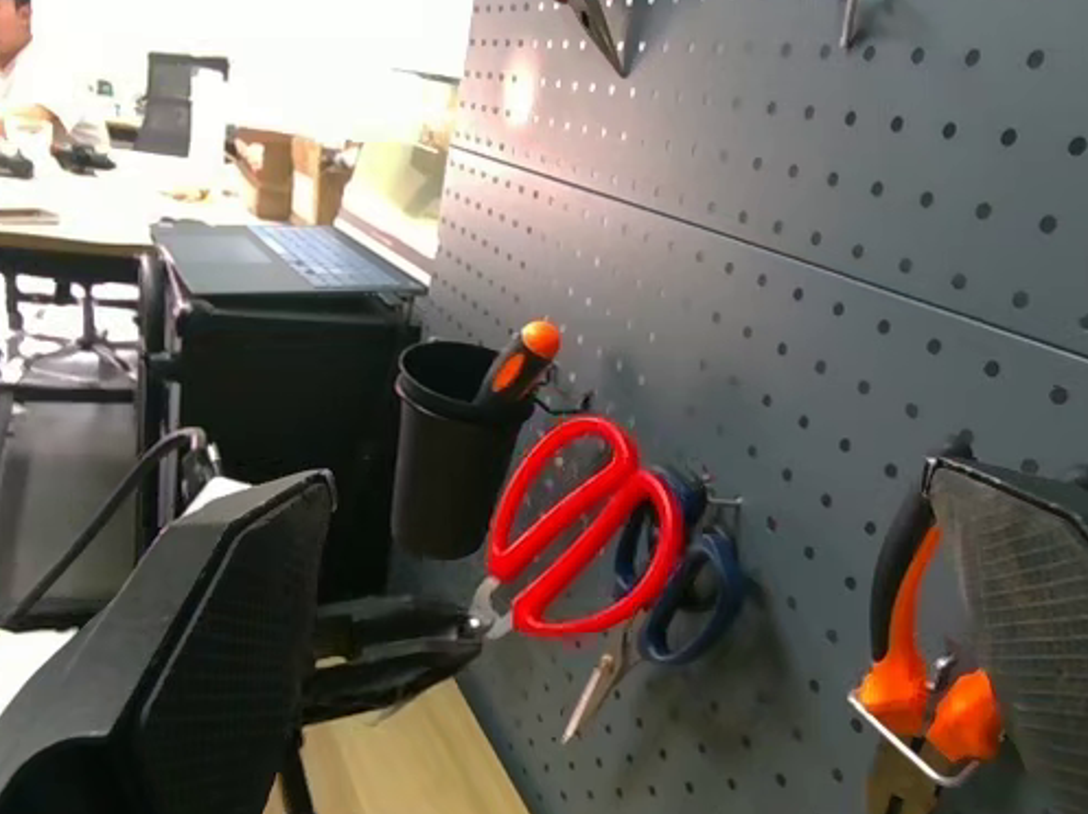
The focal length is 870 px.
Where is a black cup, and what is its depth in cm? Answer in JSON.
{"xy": [454, 445], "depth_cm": 47.9}
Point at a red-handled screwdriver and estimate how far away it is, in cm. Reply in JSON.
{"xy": [522, 366], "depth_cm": 44.6}
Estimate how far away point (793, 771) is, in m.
0.353
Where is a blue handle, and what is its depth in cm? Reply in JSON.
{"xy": [716, 552], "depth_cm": 34.1}
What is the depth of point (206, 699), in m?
0.071
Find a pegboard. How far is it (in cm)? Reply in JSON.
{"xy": [773, 357], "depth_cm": 36.5}
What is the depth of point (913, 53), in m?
0.305
